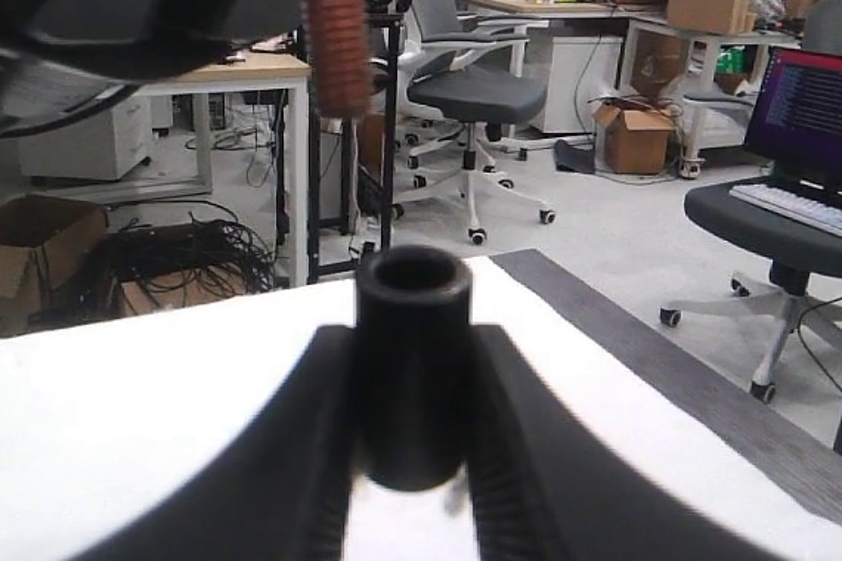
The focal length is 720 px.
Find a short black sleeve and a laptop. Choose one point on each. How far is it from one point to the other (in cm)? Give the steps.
Short black sleeve: pixel (412, 300), depth ≈ 10.1 cm
Laptop: pixel (825, 130), depth ≈ 195.6 cm
Gap across the image ≈ 112.2 cm
Depth gap = 195.6 - 10.1 = 185.5 cm
Straight-line distance = √(gap across the image² + depth gap²) = √(112.2² + 185.5²) = 216.8 cm
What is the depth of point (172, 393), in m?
0.584
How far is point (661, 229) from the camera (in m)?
2.908
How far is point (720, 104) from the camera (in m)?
2.189
